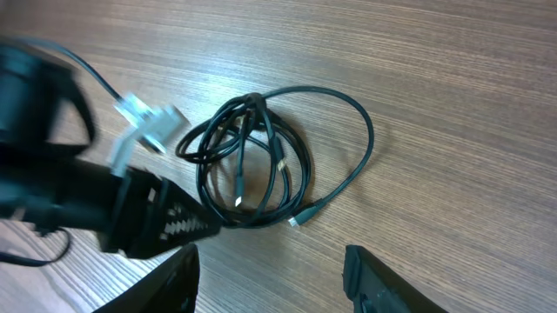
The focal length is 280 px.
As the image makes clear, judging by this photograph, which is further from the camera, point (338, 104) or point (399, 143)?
point (338, 104)

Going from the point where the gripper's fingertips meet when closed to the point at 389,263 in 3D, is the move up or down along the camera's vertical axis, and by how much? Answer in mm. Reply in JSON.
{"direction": "down", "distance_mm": 75}

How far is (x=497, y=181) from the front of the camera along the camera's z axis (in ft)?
0.891

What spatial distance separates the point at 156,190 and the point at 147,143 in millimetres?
46

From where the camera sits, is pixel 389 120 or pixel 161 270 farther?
pixel 389 120

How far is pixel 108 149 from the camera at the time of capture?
43.7 centimetres

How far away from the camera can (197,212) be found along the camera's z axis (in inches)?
10.15

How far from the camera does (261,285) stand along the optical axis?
0.324 m

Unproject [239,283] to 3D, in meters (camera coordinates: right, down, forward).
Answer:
(-0.042, 0.151, 0.332)

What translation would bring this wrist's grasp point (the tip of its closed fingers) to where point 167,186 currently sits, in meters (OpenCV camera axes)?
(-0.088, -0.010, 0.136)

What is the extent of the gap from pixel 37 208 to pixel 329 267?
0.265 meters

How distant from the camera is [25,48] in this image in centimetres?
18.0

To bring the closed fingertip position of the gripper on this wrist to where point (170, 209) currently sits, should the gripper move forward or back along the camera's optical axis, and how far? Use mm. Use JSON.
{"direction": "forward", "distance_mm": 141}

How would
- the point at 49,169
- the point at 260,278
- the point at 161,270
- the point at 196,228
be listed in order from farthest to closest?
the point at 260,278, the point at 196,228, the point at 49,169, the point at 161,270

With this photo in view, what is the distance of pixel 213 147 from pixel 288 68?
14.0 cm

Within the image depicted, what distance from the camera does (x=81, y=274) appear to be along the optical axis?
0.408 metres

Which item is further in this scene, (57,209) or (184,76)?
(184,76)

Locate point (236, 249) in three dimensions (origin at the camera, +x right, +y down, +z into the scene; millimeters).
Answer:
(-48, 114, 341)

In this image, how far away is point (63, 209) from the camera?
20.8 cm

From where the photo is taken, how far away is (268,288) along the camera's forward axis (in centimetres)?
32.1

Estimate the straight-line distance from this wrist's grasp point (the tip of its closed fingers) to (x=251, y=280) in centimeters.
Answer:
26.0

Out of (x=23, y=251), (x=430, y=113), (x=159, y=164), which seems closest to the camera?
(x=430, y=113)

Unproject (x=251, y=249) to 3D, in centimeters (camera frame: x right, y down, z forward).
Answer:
(-2.8, 11.2, 33.5)

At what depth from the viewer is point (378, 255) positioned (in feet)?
0.958

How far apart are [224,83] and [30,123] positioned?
24.0cm

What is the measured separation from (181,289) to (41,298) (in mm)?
510

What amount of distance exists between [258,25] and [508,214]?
365mm
